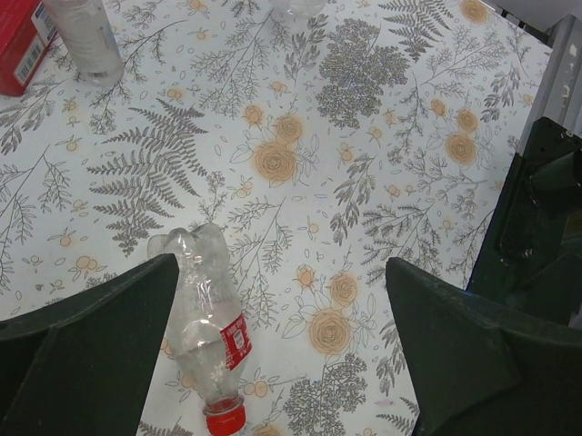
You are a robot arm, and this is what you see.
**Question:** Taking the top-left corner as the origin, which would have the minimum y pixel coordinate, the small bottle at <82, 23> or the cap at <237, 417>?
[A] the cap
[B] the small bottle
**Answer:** B

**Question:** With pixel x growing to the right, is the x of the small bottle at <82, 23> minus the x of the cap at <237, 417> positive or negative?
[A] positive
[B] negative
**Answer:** B

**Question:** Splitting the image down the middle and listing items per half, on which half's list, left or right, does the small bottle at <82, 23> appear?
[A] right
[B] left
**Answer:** B

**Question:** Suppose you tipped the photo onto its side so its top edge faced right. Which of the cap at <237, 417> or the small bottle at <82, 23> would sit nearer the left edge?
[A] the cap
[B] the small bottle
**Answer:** A

